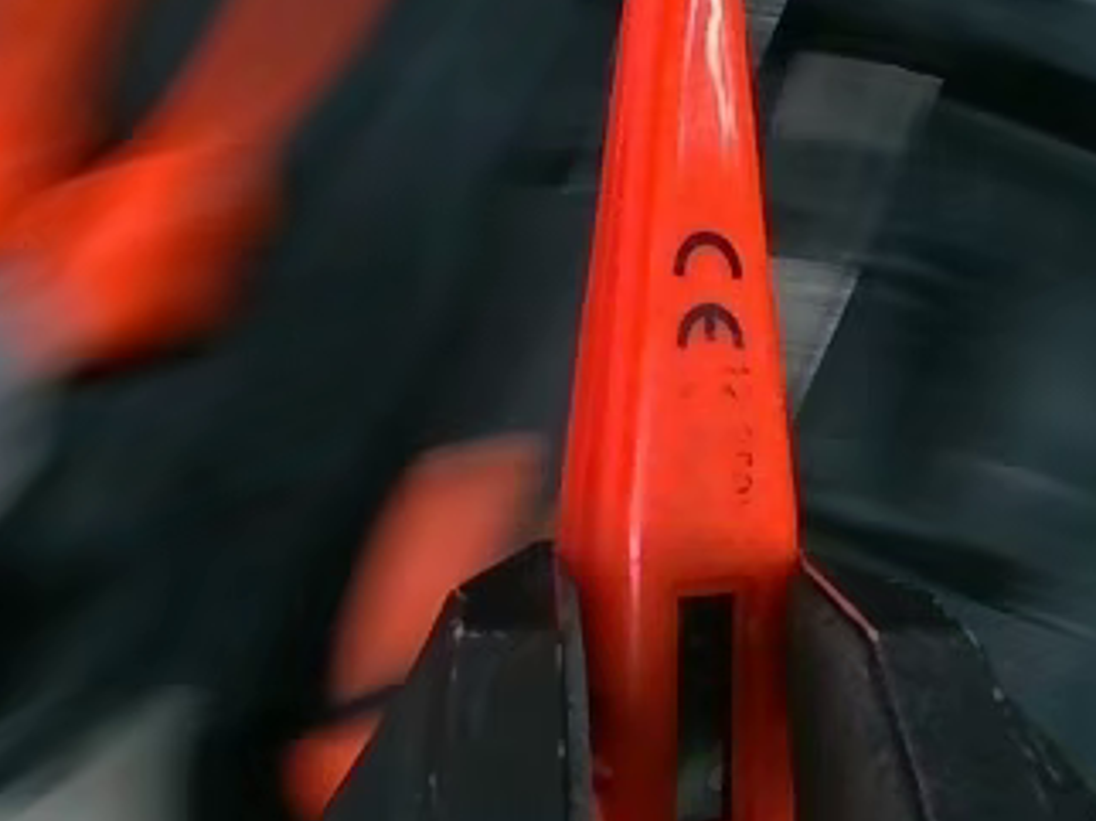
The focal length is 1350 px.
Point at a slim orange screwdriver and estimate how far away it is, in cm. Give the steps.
Pixel: (679, 485)
Edge pixels: (563, 502), (794, 502)
Apparent size = 794 - 563 = 231 px
Real size: about 1.6 cm
Depth = focal length * real size / apparent size = 1350 * 1.6 / 231 = 9.4 cm
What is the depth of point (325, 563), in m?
0.153
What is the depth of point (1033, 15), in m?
0.187
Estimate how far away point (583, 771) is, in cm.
6.8
